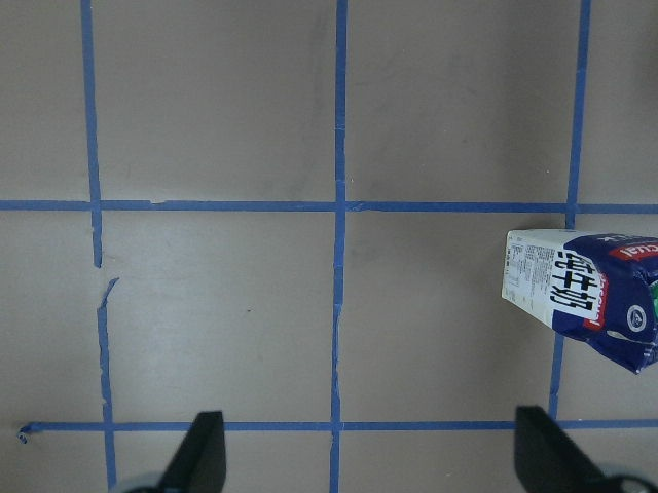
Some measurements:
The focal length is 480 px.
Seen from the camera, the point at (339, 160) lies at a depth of 48.0 centimeters.
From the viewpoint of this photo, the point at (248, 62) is 46.3 centimeters away.
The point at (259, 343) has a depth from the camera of 50.7 centimeters.
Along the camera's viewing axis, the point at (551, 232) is 45.0 centimeters out.
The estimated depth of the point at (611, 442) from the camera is 53.5 centimeters.
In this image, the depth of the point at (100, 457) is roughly 52.3 centimeters.
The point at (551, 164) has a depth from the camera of 48.6 centimeters.
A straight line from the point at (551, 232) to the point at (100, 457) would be 52.7 centimeters long.
